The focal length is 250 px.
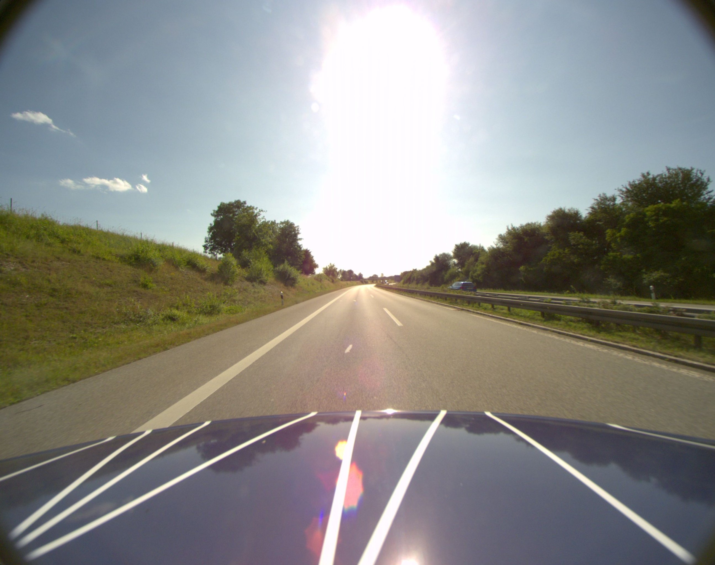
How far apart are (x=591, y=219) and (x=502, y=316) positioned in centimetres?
2715

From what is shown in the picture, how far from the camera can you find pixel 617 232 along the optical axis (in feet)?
74.2

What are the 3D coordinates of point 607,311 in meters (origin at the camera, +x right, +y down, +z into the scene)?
(6.49, 0.68, 6.56)

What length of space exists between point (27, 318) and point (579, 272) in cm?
3766

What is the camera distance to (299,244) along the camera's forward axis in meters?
51.0

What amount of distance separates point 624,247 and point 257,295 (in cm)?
3356

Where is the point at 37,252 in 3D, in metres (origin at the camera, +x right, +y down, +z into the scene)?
(-13.39, -1.39, 10.47)

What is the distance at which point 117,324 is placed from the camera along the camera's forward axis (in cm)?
928

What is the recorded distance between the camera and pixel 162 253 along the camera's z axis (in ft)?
60.4

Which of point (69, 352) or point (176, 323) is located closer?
point (69, 352)

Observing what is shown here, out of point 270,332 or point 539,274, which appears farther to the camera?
point 539,274

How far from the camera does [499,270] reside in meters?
39.5

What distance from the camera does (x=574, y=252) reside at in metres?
27.1

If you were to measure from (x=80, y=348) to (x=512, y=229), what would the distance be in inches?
1715

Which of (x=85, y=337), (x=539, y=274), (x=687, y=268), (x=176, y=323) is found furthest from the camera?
(x=539, y=274)

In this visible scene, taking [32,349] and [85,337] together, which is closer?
[32,349]

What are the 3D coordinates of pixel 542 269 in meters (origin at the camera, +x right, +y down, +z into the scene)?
(22.70, -1.95, 31.09)

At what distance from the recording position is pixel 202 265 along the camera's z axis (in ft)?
65.9

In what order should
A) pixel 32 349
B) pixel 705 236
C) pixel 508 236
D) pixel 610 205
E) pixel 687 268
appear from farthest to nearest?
pixel 508 236 → pixel 610 205 → pixel 705 236 → pixel 687 268 → pixel 32 349

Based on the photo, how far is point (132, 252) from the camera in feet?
51.5

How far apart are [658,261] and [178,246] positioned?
38986mm

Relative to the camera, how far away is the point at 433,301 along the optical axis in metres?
18.8

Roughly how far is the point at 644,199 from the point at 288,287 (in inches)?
1512
